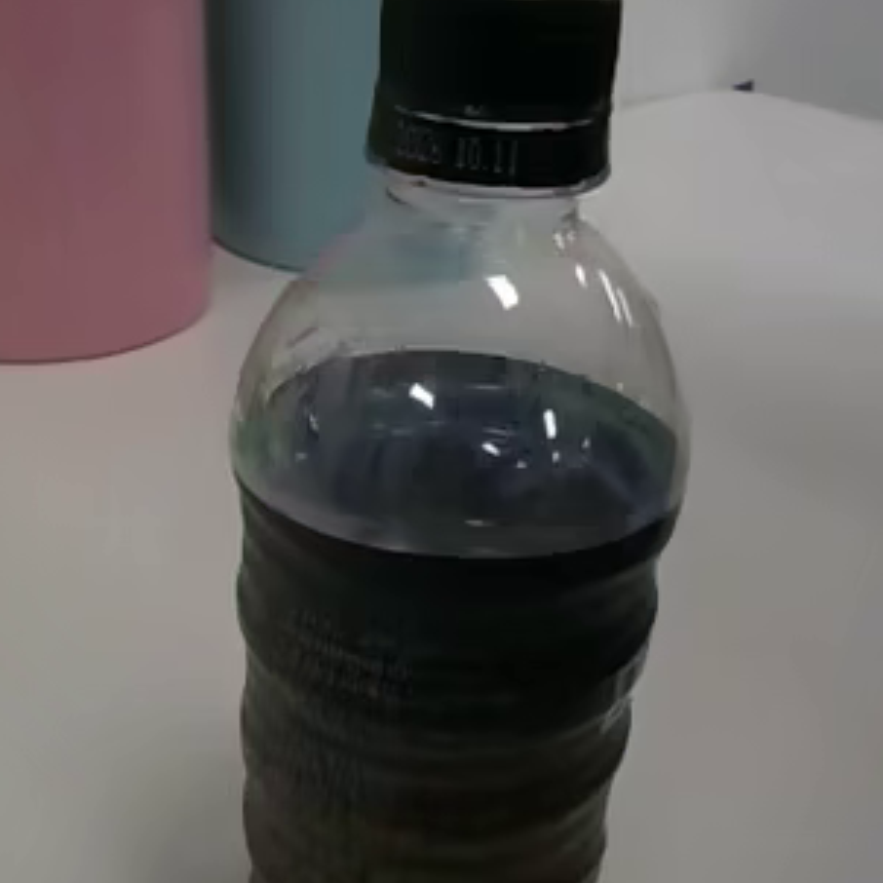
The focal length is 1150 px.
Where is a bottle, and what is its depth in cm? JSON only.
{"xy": [454, 554], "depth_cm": 15.1}
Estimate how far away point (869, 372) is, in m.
0.51
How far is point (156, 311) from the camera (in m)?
0.49
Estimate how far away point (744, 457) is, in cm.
43.6
